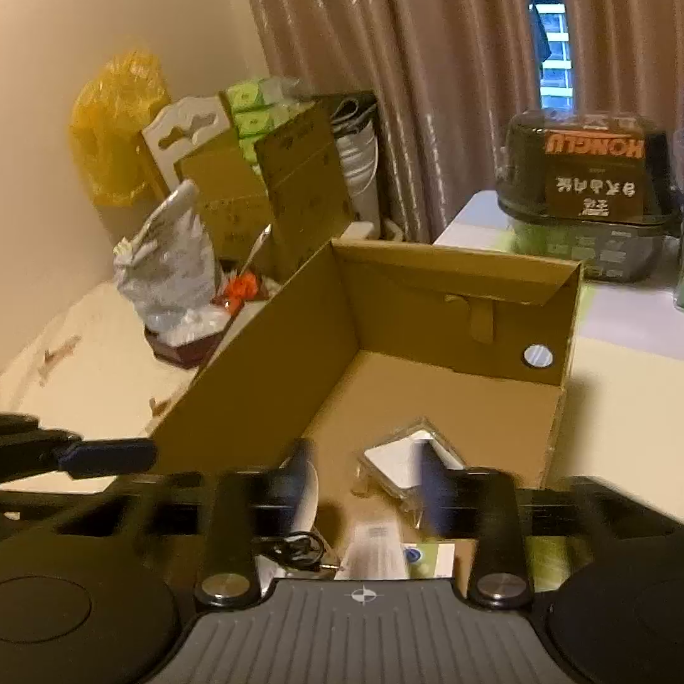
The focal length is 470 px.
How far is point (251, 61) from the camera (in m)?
1.620
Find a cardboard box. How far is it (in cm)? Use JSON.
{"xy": [380, 338], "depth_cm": 44.8}
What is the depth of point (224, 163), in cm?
101.4
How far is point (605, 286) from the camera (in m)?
0.471
